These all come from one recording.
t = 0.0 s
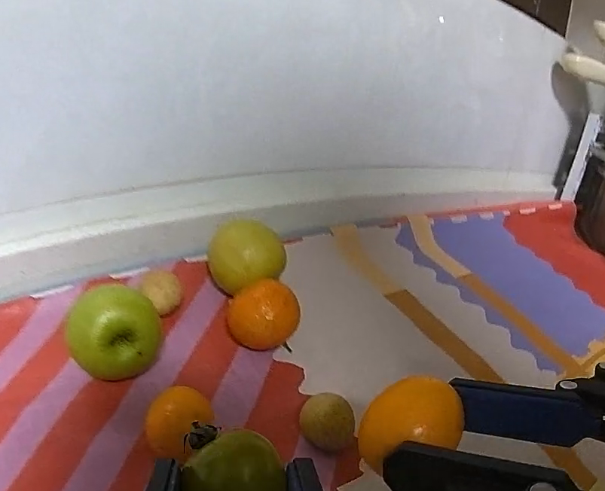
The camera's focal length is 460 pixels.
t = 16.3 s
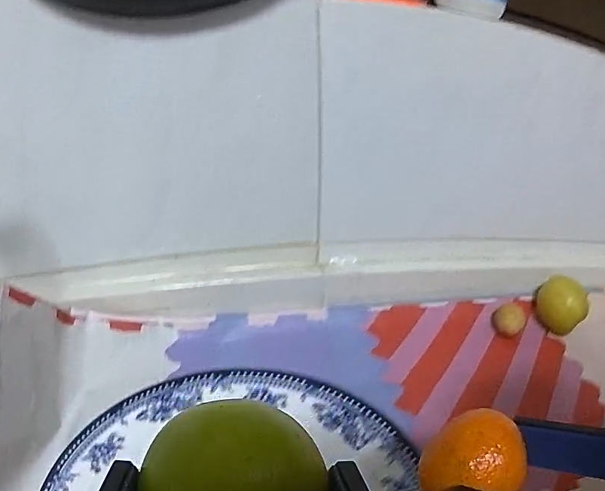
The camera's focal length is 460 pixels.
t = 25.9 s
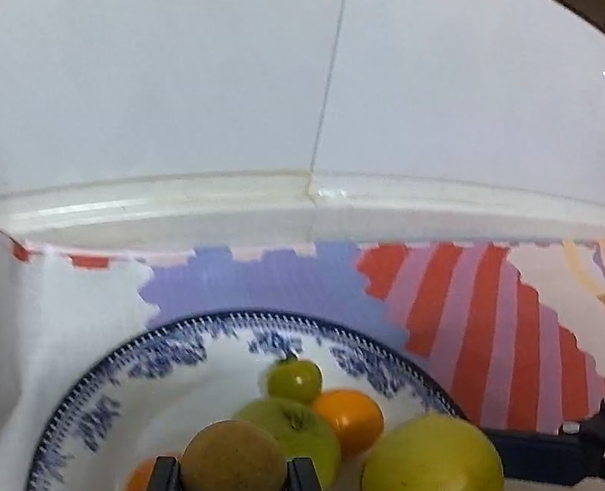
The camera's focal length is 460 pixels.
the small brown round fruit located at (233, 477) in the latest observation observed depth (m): 0.092
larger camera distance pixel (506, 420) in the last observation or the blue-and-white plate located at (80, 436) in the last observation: pixel (506, 420) in the last observation
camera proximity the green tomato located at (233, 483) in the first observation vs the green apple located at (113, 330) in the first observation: green tomato
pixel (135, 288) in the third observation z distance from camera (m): 0.273
